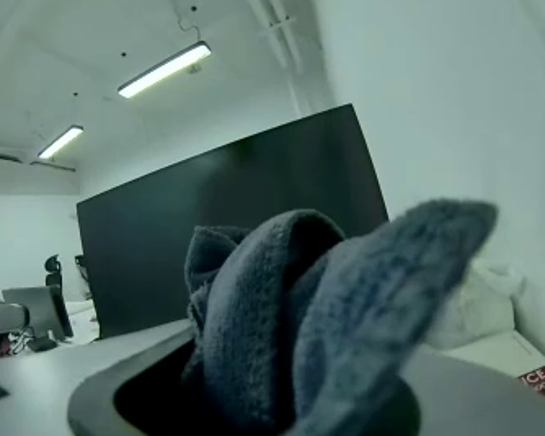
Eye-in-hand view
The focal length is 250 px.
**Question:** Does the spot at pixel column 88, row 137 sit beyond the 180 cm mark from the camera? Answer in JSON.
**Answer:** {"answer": true}

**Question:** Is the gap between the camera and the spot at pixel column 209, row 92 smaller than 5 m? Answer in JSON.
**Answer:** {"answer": true}

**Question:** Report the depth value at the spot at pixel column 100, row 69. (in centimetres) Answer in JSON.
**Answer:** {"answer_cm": 242.7}

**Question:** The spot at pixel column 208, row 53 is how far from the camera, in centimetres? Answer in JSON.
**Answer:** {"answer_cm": 213.3}

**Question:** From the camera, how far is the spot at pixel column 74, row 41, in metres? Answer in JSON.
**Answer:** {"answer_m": 1.835}

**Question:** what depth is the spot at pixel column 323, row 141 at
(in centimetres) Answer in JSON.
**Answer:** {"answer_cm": 36.3}

